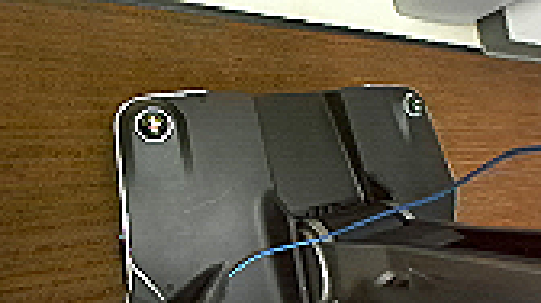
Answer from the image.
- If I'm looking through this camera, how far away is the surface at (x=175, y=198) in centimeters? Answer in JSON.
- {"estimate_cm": 42.6}
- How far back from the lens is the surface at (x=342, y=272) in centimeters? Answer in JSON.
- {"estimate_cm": 35.7}
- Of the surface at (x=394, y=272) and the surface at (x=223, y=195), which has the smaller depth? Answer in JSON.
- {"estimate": "surface at (x=394, y=272)"}
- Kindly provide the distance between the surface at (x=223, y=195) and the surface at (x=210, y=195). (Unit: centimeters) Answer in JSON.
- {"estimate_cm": 1.9}
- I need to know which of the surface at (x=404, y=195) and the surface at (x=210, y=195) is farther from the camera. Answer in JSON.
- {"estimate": "surface at (x=404, y=195)"}
